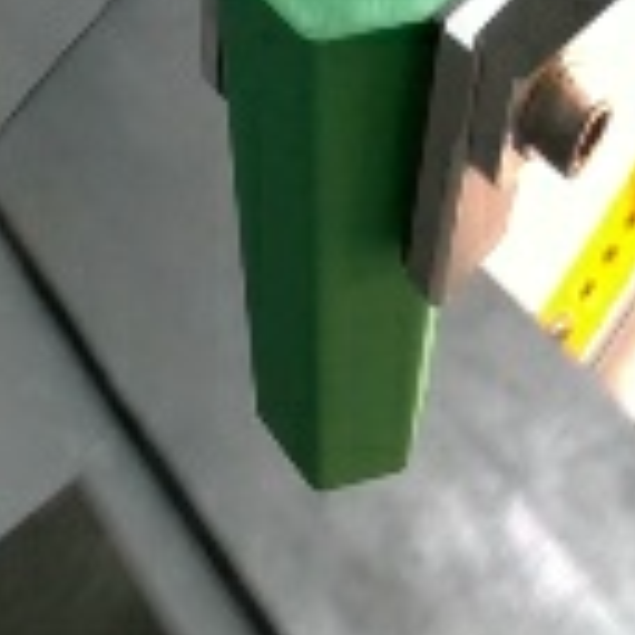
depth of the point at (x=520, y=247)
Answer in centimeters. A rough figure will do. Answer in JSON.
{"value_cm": 57}
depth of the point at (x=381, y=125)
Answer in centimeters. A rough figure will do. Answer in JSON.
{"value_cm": 12}
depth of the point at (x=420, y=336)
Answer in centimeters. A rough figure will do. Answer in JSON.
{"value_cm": 16}
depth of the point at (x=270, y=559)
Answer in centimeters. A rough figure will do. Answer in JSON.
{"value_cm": 36}
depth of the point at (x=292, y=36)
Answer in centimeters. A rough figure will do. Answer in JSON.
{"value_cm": 11}
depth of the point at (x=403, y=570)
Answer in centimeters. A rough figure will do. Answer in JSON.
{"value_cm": 36}
